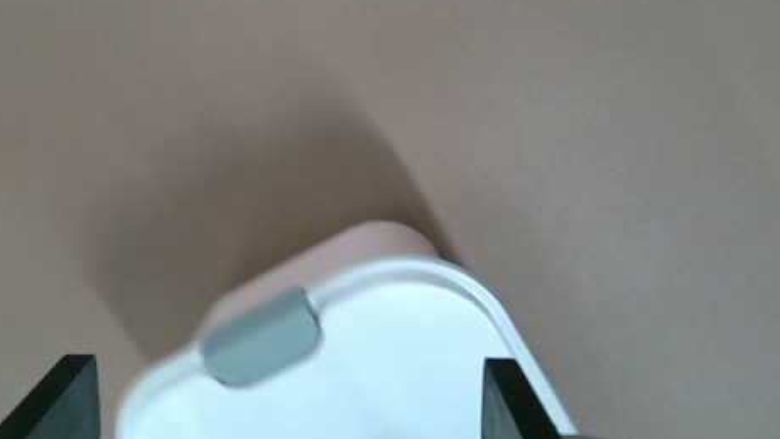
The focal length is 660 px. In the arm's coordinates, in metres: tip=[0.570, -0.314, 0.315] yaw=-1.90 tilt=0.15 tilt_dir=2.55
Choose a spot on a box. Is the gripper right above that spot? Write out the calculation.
Box: pixel (360, 409)
Spot straight below the gripper: (333, 129)
Error right in the image ≈ 0.017 m
Error up in the image ≈ -0.123 m
Image right, in the arm's axes = (cos(yaw), sin(yaw)) = (cos(-1.90), sin(-1.90)) = (-0.323, -0.946)
Image up, in the arm's axes = (-sin(yaw), cos(yaw)) = (0.946, -0.323)
Move = error right · image right + error up · image up = 0.017 · (-0.323, -0.946) + (-0.123) · (0.946, -0.323) = (-0.122, 0.024) m
Goal = tip + move = (0.570, -0.314) + (-0.122, 0.024) = (0.448, -0.290) m
Length of the move = √((-0.122)² + 0.024²) = 0.124 m
Lined up (within 0.02 m)? 0.124 ≥ 0.02, so no
